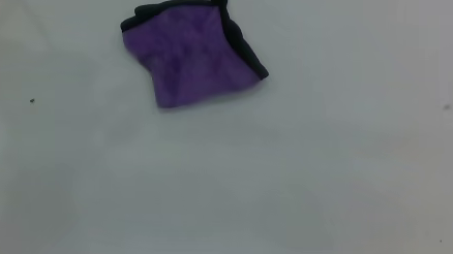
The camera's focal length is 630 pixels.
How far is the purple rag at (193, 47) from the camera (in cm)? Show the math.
Physical span ≈ 9.8 cm
Opposite edges: (147, 70), (237, 26)
Apparent span = √((237 - 147)² + (70 - 26)²) = 100 px
Depth = focal length × physical span / apparent span = 630 × 9.8 / 100 = 61.7 cm
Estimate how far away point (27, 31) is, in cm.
63.9
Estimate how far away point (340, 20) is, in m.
0.613
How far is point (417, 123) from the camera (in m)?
0.543
